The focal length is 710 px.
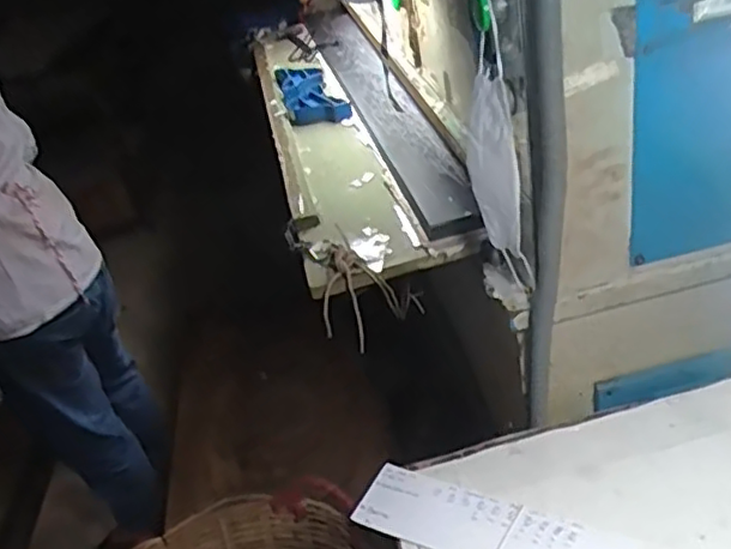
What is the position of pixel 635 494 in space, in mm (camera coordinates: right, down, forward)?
(300, 244, 754)

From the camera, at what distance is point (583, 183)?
74.9cm

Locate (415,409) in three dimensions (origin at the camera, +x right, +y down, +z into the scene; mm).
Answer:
(143, 384, 1988)

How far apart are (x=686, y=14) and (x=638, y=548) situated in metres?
0.536

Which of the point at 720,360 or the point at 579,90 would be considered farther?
the point at 720,360

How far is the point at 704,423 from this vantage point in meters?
0.834

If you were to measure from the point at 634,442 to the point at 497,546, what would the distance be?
0.218 m

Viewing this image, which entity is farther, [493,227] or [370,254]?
[370,254]

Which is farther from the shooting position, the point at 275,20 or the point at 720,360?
the point at 275,20

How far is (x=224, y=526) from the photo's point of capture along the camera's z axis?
1.219 metres

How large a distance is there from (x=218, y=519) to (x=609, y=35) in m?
0.976

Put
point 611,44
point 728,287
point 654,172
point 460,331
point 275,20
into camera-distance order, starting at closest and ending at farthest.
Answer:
point 611,44 → point 654,172 → point 728,287 → point 460,331 → point 275,20

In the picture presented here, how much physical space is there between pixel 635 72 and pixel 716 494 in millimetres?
456

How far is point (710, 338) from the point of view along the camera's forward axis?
0.880 metres

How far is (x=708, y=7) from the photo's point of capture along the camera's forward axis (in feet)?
2.214

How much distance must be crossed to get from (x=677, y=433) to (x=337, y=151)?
0.745 meters

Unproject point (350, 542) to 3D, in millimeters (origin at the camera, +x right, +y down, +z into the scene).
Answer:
(-25, 458, 1191)

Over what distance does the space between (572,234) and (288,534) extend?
0.777 m

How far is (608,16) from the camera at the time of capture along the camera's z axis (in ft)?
2.168

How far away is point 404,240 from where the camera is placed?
947 millimetres

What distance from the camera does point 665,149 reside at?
74.7cm

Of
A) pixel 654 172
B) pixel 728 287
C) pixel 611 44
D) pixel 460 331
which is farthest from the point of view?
pixel 460 331

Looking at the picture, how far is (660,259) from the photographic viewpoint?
0.803 m
